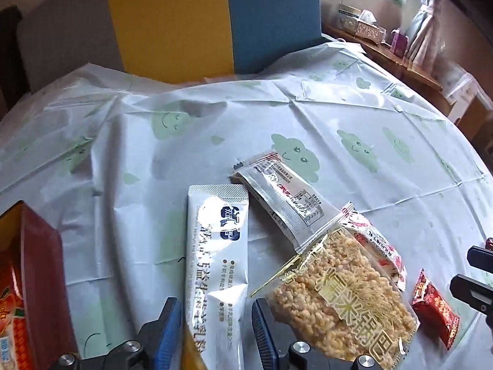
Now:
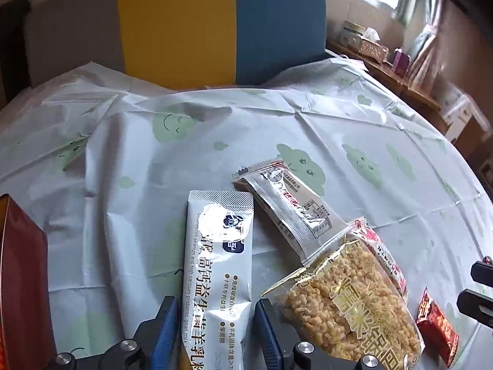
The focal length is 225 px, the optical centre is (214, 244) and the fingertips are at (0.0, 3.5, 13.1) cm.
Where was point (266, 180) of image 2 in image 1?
[259, 173]
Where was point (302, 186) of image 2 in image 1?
[294, 177]
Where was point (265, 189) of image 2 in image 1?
[258, 182]
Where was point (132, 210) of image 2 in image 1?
[138, 205]
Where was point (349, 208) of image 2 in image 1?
[344, 192]
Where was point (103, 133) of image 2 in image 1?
[105, 135]
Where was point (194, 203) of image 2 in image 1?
[193, 196]
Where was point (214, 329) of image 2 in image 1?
[214, 309]
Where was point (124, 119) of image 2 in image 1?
[124, 120]
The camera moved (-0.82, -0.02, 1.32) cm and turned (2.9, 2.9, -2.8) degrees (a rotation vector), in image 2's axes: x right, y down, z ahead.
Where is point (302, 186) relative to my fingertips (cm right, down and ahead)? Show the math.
Same point in image 1: (294, 177)
Lens distortion: small
With the camera's turn undone = (294, 177) rotated by (-2.9, -2.9, 2.8) degrees = (283, 194)
Shift in x = 283 - 302 = -19 px
Pixels from centre = 283 - 214 = 69 px
Depth = (focal length * move right - pixels from centre * move ahead) / shift = (225 * (-0.82) - 69 * 1.32) / (-19) = (-184.5 - 91.08) / (-19) = -275.58 / (-19) = 14.5 cm
Right of the camera: about 6.2 cm
Down from the camera: about -4.0 cm
From the fingertips = (right, down, depth) - fingertips = (6.2, -4.0, 14.5) - (0.0, 3.5, 13.1) = (6.2, -7.5, 1.4) cm
Between the fingers? no
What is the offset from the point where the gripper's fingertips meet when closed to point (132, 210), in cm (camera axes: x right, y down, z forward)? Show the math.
Same point in image 1: (138, 205)
Lens distortion: small
With the camera's turn undone = (138, 205) rotated by (-2.9, -2.9, 2.8) degrees = (128, 212)
Shift in x = 128 - 132 = -4 px, too small to triangulate
Depth: about 14.2 cm
Right of the camera: about -5.5 cm
Down from the camera: about -2.2 cm
From the fingertips = (right, down, depth) - fingertips = (-5.5, -2.2, 14.2) - (0.0, 3.5, 13.1) = (-5.5, -5.7, 1.1) cm
Between the fingers? no
